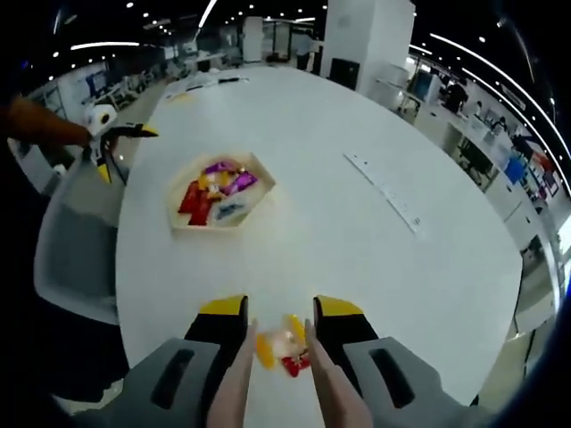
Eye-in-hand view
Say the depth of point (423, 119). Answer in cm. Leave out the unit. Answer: 151.1
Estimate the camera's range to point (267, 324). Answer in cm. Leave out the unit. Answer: 22.4
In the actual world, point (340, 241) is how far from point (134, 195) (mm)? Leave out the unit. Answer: 466
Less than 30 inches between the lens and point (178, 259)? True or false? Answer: True
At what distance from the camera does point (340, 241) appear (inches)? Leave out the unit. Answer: 12.2
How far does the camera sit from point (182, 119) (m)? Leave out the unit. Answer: 0.605
